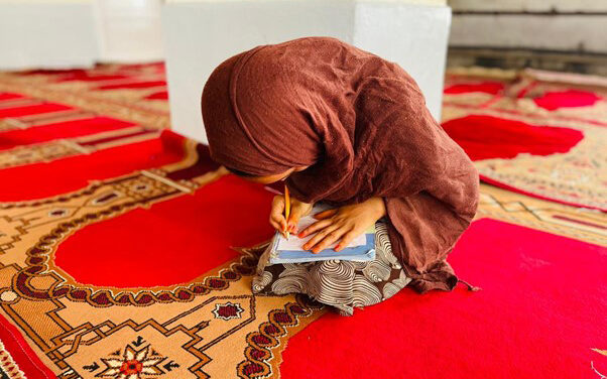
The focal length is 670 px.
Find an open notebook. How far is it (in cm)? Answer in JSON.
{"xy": [301, 255], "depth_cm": 135.3}
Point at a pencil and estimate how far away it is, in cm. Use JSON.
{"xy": [286, 208], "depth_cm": 144.9}
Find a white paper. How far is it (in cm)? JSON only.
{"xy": [301, 241], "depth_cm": 140.2}
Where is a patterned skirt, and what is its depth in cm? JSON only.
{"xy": [337, 277], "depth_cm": 135.8}
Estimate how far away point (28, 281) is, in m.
1.449
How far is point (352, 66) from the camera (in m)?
1.271
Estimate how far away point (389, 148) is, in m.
1.281
